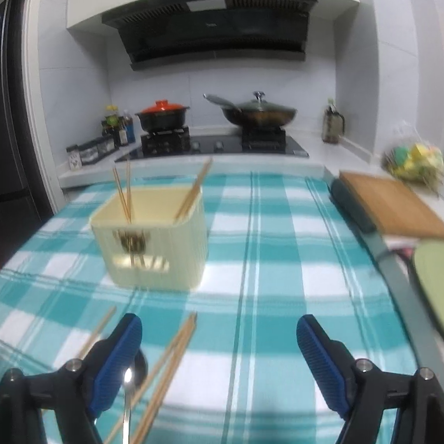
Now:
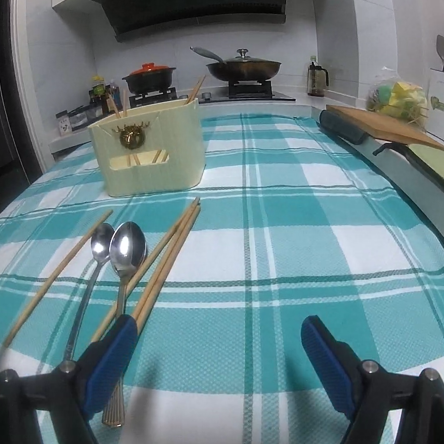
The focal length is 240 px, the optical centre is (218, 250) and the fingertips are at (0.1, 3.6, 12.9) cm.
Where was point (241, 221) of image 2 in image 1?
[231, 344]
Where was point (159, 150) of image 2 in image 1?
[160, 257]
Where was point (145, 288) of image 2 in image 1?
[146, 407]
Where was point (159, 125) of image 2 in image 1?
[159, 235]
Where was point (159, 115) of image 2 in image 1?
[159, 227]
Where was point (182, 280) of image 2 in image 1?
[176, 402]
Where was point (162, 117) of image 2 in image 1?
[162, 229]
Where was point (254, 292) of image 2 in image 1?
[231, 423]
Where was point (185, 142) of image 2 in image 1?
[185, 251]
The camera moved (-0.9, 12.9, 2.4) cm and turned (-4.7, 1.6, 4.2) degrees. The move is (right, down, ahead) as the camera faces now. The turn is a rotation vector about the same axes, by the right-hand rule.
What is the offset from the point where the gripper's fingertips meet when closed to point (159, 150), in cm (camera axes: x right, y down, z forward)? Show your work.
Same point in image 1: (160, 257)
Lens distortion: too large to triangulate
Depth by eye: about 30.7 cm
Right of the camera: about -8.2 cm
Down from the camera: about -13.9 cm
Offset = (right, down, depth) - fingertips = (-8.2, -13.9, 30.7) - (0.1, 3.6, 12.9) = (-8.3, -17.5, 17.8) cm
Between the fingers? no
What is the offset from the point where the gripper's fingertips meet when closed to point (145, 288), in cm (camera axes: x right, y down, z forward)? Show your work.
Same point in image 1: (146, 407)
Lens distortion: too large to triangulate
Depth by eye: about 19.9 cm
Right of the camera: about -6.3 cm
Down from the camera: about 3.3 cm
Offset = (right, down, depth) - fingertips = (-6.3, 3.3, 19.9) - (0.1, 3.6, 12.9) = (-6.4, -0.3, 7.0) cm
Between the fingers? no
